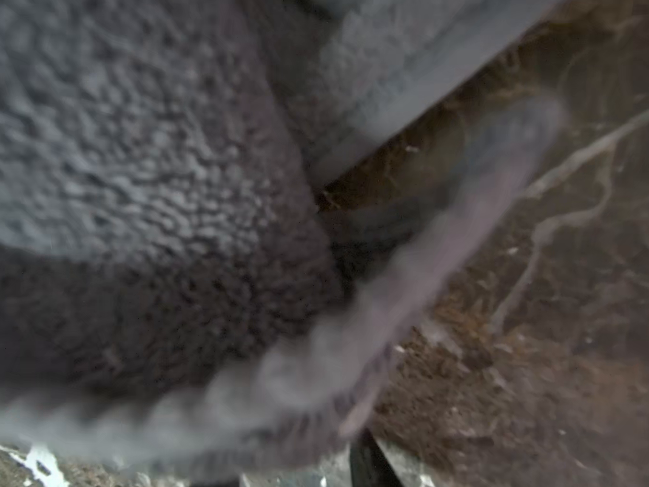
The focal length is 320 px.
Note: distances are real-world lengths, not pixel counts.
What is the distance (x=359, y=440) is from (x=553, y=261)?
0.219 ft

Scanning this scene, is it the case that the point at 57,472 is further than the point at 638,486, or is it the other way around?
the point at 57,472

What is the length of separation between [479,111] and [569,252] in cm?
4.1

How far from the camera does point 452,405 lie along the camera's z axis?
9.9 centimetres

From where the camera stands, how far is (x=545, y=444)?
3.72 inches

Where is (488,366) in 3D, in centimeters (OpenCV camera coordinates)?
(4.6, 3.3, 9.6)

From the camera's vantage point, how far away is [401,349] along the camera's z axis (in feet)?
0.330

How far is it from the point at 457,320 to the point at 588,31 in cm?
7.2

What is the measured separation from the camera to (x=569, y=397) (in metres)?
0.092

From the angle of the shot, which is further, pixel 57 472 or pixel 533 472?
pixel 57 472

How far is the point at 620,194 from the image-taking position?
0.282 feet

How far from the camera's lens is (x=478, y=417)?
0.098 metres

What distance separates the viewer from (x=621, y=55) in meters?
0.083

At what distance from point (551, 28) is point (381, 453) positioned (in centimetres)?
10.4

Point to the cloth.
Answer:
(85, 173)

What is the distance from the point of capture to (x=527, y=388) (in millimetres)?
94

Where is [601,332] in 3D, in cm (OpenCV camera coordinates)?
(7.1, 2.2, 8.9)
